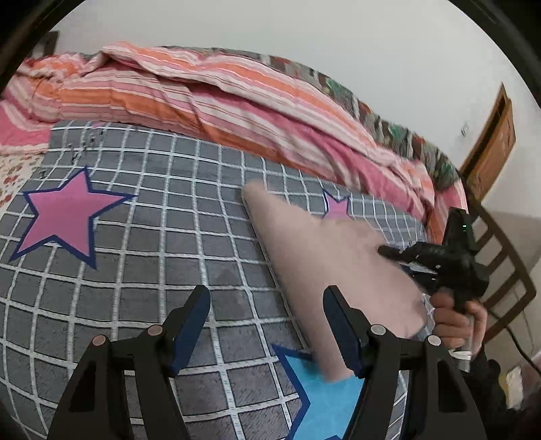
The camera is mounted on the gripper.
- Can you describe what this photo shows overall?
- A bed is covered with a grey checked bedspread decorated with stars, and striped pink and orange fabric lies along its far side. A plain pinkish-brown item rests on the bed near the black gripper fingers. On the right, a hand holds a black device, with brown wooden furniture behind it.
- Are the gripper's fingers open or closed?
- The gripper looks open, with its black fingers spread apart.
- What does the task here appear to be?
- Handling a soft item on a bed
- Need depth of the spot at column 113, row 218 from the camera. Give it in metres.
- Approx. 0.190 metres
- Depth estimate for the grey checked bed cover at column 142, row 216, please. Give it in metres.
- Approx. 0.215 metres
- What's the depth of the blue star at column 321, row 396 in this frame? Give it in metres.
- Approx. 0.144 metres
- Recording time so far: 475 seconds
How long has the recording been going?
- 475 seconds
